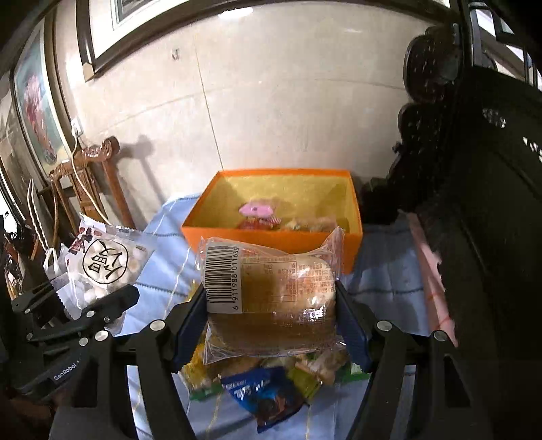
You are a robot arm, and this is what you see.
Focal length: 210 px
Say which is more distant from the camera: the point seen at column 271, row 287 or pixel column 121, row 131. Checking the point seen at column 271, row 287 against pixel column 121, row 131, the farther from the camera turns out to be pixel column 121, row 131.
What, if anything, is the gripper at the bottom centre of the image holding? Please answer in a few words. A clear plastic packet with brown contents
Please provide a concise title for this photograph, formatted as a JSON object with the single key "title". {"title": "Robot Grippers Handling Packaged Goods Beside an Orange Box"}
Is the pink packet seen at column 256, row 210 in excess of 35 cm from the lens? yes
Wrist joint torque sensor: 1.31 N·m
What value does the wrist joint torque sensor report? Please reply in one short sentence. The wrist joint torque sensor reports 1.31 N·m.
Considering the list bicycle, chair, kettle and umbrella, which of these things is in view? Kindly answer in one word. Chair
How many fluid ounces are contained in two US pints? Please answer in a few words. 32 US fluid ounces
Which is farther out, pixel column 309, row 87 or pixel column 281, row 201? Checking pixel column 309, row 87 against pixel column 281, row 201, the farther from the camera turns out to be pixel column 281, row 201.
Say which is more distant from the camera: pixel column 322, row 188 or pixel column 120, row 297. Comparing pixel column 322, row 188 with pixel column 120, row 297, the object at greater depth is pixel column 322, row 188.
